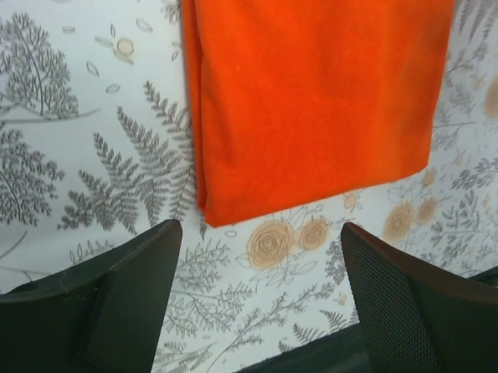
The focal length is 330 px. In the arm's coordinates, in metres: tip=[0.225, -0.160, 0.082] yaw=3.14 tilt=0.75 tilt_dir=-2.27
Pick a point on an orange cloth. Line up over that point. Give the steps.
Orange cloth: at (315, 79)
Going straight down, the gripper lands at: (216, 196)
Offset right in the picture ~ 0.069 m
Offset up in the picture ~ 0.064 m
Picture right, in the arm's axes = (cos(yaw), sin(yaw)) = (cos(3.14), sin(3.14)) = (-1.000, 0.002)
Picture up, in the arm's axes = (-sin(yaw), cos(yaw)) = (-0.002, -1.000)
Move = offset right * picture right + offset up * picture up = 0.069 * (-1.000, 0.002) + 0.064 * (-0.002, -1.000) = (-0.069, -0.064) m
Goal = tip + move = (0.225, -0.160) + (-0.069, -0.064) = (0.156, -0.224) m
Distance to move = sqrt((-0.069)**2 + (-0.064)**2) = 0.094 m
Lined up before the move (within 0.02 m)? 0.094 >= 0.02, so no
